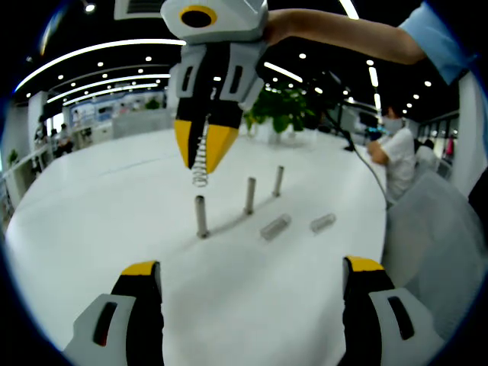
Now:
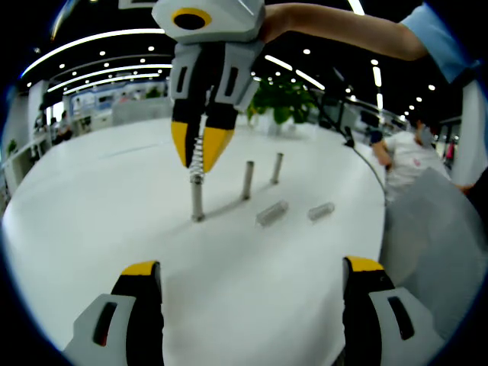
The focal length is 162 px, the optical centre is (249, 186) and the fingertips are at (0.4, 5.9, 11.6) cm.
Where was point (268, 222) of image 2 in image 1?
[271, 236]
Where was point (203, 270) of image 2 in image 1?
[209, 284]
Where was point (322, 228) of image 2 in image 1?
[324, 239]
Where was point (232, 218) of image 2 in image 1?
[236, 234]
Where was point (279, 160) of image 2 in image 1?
[280, 173]
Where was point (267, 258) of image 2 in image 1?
[270, 271]
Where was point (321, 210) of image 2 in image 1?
[323, 222]
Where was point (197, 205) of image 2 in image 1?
[201, 222]
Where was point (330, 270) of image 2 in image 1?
[331, 278]
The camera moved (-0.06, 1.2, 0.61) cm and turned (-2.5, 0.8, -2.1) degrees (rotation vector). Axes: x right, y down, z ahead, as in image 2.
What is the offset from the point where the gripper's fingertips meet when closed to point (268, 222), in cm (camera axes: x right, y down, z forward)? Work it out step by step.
Same point in image 1: (271, 236)
Lens distortion: small
With the camera's turn undone = (271, 236) rotated by (2.5, -0.8, 2.1) degrees = (267, 229)
Disparity in y = 229 - 222 = 7 px, too small to triangulate
Depth ~ 20.5 cm
Right of the camera = (x - centre x) * depth / focal length = (268 - 249) * 20.5 / 162 = 2.4 cm
Down from the camera = (y - centre y) * depth / focal length = (222 - 186) * 20.5 / 162 = 4.6 cm
From the fingertips = (right, down, depth) - fingertips = (2.4, 4.6, 20.5) - (0.4, 5.9, 11.6) = (2.0, -1.3, 8.9) cm
Is that point where the fingertips would close? no
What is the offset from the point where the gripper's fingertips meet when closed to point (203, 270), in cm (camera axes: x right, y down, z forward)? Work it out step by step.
Same point in image 1: (209, 284)
Lens distortion: too large to triangulate
Depth ~ 13.4 cm
Right of the camera ~ -4.2 cm
Down from the camera ~ 7.8 cm
From the fingertips = (right, down, depth) - fingertips = (-4.2, 7.8, 13.4) - (0.4, 5.9, 11.6) = (-4.6, 1.9, 1.8) cm
Is that point where the fingertips would close? no
